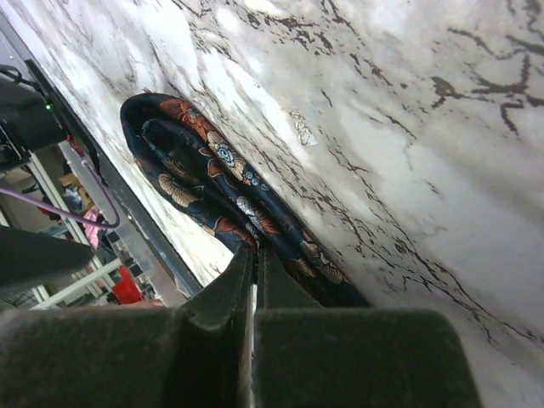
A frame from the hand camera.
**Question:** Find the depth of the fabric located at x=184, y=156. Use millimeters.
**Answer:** Close to 152 mm.

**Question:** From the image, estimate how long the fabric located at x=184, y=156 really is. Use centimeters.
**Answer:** Around 12.1 cm, longest side.

